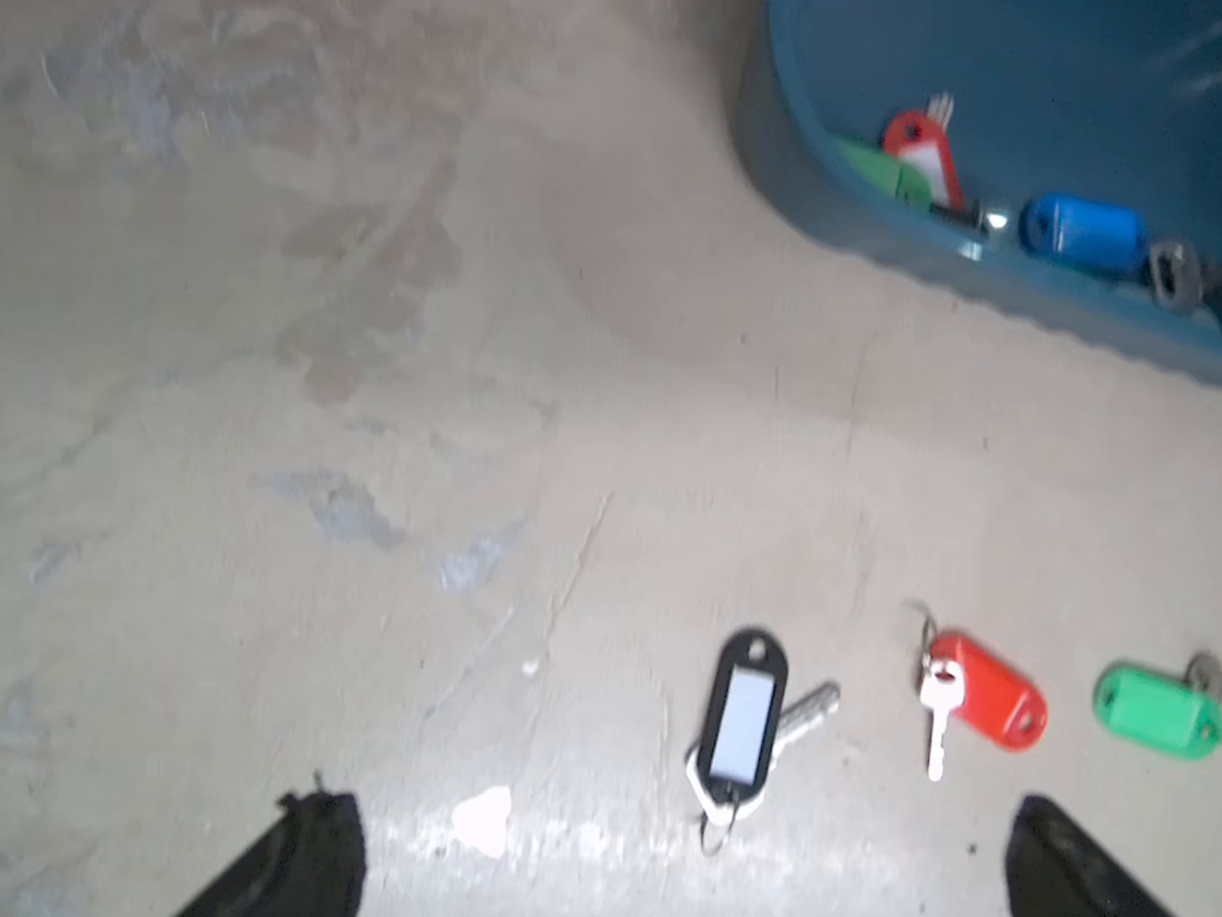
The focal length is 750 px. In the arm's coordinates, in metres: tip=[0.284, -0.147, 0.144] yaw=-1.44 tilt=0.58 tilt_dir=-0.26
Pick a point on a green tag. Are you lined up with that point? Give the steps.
Green tag: pixel (1152, 709)
Going straight down, the gripper lands at: (579, 620)
Error right in the image ~ 0.196 m
Error up in the image ~ -0.036 m
Image right, in the arm's axes = (cos(yaw), sin(yaw)) = (cos(-1.44), sin(-1.44)) = (0.130, -0.991)
Image up, in the arm's axes = (-sin(yaw), cos(yaw)) = (0.991, 0.130)
Move = error right * image right + error up * image up = 0.196 * (0.130, -0.991) + (-0.036) * (0.991, 0.130) = (-0.010, -0.199) m
Goal = tip + move = (0.284, -0.147) + (-0.010, -0.199) = (0.274, -0.346) m
Length of the move = sqrt((-0.010)**2 + (-0.199)**2) = 0.199 m
Lined up (within 0.02 m)? 0.199 >= 0.02, so no
